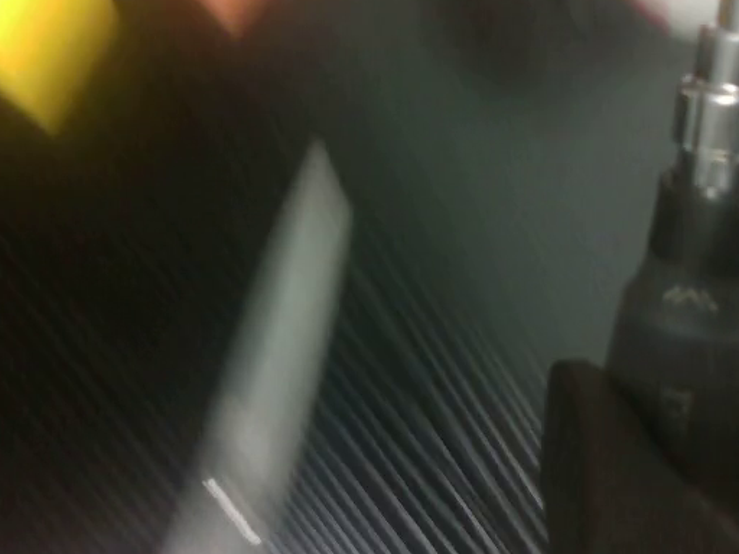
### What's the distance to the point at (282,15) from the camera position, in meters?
That's 0.234 m.

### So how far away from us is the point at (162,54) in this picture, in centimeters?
That's 22.8 cm.

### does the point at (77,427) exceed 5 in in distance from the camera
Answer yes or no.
Yes.

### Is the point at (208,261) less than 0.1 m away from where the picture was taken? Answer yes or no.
No.

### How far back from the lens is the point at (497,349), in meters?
Approximately 0.262 m.

